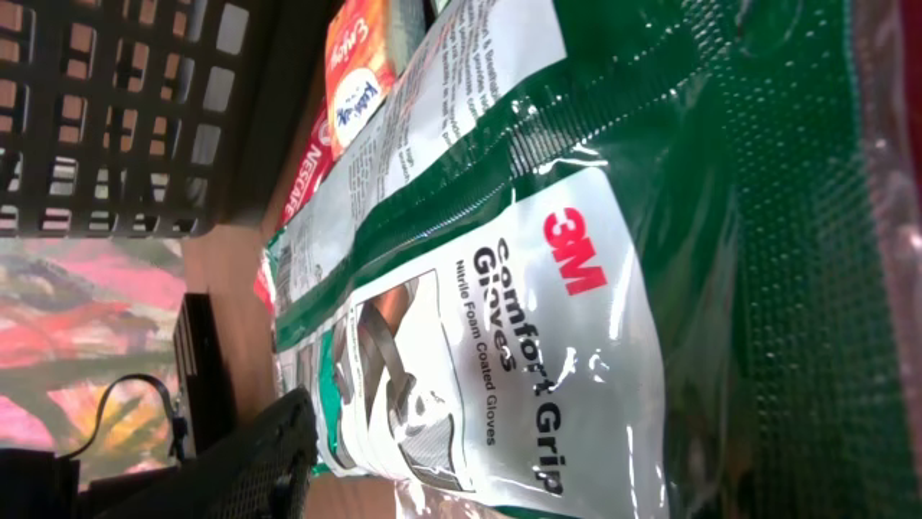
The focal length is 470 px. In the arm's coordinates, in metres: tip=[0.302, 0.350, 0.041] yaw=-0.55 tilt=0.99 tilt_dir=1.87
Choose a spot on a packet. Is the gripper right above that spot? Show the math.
Packet: pixel (578, 253)
Going straight down, the gripper lands at: (497, 422)
Error right in the image ≈ 0.023 m
Error up in the image ≈ 0.035 m
Image right, in the arm's axes = (cos(yaw), sin(yaw)) = (cos(-0.55), sin(-0.55)) = (0.853, -0.523)
Image up, in the arm's axes = (-sin(yaw), cos(yaw)) = (0.523, 0.853)
Move = error right · image right + error up · image up = 0.023 · (0.853, -0.523) + 0.035 · (0.523, 0.853) = (0.038, 0.018) m
Target = tip + move = (0.302, 0.350) + (0.038, 0.018) = (0.340, 0.368) m
Length of the move = √(0.038² + 0.018²) = 0.042 m
Lined up (within 0.02 m)? 0.042 ≥ 0.02, so no
